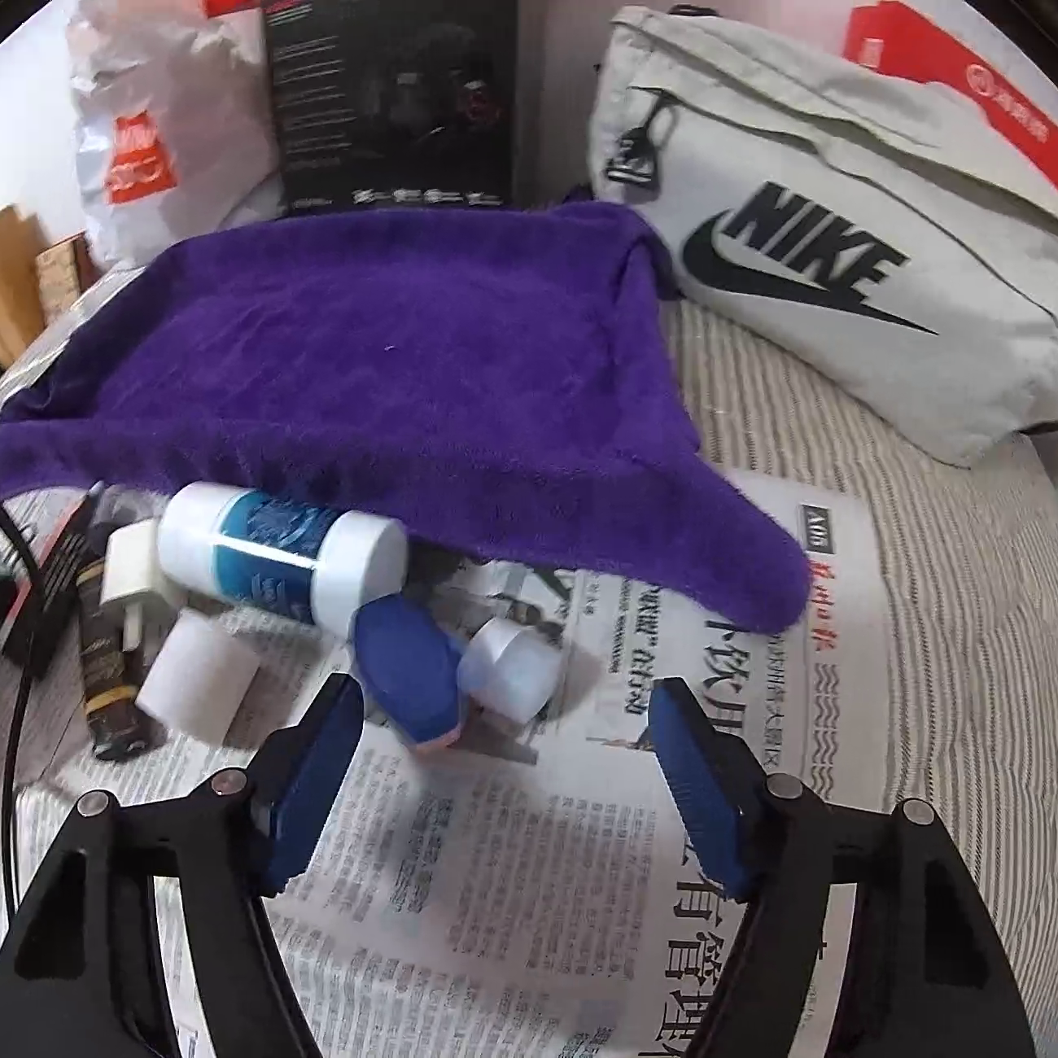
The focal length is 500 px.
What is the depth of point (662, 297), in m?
0.261
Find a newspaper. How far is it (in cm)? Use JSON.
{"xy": [535, 888], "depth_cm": 10.7}
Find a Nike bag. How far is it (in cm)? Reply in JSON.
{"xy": [862, 244], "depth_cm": 16.2}
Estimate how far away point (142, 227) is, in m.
0.288
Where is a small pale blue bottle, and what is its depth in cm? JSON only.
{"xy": [510, 662], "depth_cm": 12.7}
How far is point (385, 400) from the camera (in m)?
0.199
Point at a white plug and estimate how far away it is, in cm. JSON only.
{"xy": [130, 570], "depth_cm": 12.9}
